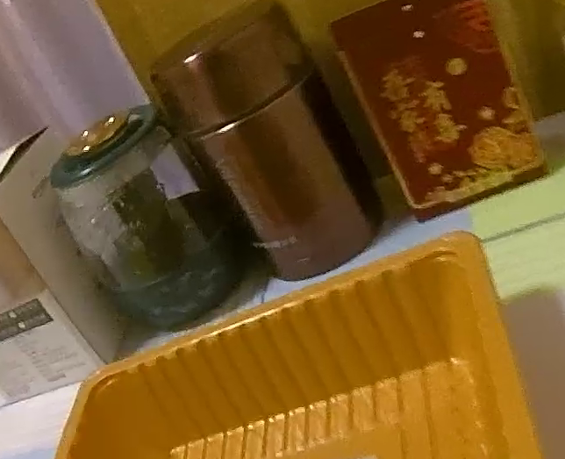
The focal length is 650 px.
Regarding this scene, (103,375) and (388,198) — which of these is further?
(388,198)

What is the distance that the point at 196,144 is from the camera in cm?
46.7

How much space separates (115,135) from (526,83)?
330 mm

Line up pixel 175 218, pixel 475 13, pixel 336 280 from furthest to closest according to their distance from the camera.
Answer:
pixel 175 218, pixel 475 13, pixel 336 280

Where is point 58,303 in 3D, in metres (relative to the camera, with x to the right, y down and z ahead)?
(-0.179, 0.052, 0.496)

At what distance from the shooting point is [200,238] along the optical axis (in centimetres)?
50.1

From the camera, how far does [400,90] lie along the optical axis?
0.430m

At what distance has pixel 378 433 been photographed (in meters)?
0.339

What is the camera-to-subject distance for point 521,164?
1.480 ft

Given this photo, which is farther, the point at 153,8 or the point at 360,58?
the point at 153,8

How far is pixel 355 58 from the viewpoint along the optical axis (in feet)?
1.377

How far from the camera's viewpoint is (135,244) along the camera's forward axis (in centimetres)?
48.2

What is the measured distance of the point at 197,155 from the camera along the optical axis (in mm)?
479

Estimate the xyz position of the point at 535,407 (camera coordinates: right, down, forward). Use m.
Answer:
(0.126, 0.089, 0.303)

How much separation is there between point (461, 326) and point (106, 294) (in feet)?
1.060

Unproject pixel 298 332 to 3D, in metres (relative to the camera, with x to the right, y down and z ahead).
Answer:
(0.009, 0.058, 0.368)

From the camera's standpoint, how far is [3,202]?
0.468 m

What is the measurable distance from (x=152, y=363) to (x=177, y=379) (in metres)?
0.019

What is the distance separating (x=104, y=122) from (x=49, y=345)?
0.184 m

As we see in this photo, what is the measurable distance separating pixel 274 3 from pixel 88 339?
29.4cm

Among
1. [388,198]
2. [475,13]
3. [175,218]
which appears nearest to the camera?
[475,13]

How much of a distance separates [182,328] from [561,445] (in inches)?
12.96
